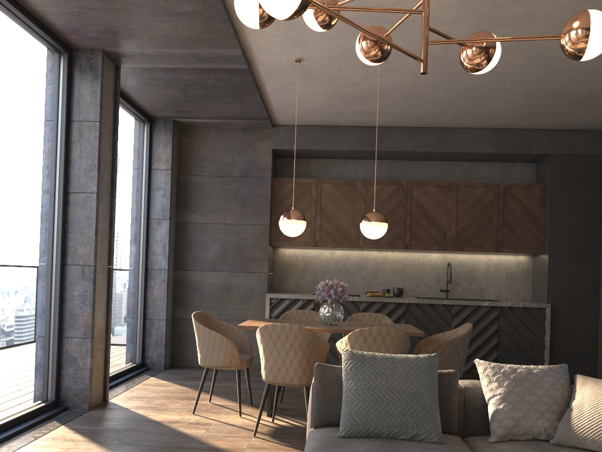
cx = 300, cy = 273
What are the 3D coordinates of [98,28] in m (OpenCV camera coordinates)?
(-1.54, -1.87, 3.96)

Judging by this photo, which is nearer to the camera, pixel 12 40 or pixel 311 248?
pixel 12 40

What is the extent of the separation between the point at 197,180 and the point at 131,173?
0.95 meters

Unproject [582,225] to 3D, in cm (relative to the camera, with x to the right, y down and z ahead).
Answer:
(337, -57, 621)

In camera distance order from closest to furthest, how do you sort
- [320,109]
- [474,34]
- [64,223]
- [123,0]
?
[474,34]
[123,0]
[64,223]
[320,109]

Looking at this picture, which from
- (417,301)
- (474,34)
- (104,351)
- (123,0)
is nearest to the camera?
(474,34)

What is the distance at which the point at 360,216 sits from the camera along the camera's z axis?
6535 millimetres

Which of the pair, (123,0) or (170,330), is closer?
(123,0)

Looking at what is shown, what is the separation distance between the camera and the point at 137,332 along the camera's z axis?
6.12m

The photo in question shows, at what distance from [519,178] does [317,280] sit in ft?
9.67

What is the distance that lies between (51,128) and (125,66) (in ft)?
3.22

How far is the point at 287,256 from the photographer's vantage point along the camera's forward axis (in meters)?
6.94

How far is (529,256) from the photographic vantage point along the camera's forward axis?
674cm

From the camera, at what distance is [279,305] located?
20.9 feet

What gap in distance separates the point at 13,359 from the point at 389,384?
2751 mm

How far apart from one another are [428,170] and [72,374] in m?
4.89

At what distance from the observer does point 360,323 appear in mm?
4628

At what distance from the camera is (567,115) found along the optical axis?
18.9ft

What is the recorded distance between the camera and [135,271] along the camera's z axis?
5984 millimetres

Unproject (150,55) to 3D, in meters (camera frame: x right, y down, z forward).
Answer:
(-1.28, -1.85, 4.41)

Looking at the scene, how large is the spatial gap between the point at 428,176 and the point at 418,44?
284cm

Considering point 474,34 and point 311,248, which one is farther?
point 311,248

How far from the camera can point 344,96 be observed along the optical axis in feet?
17.7
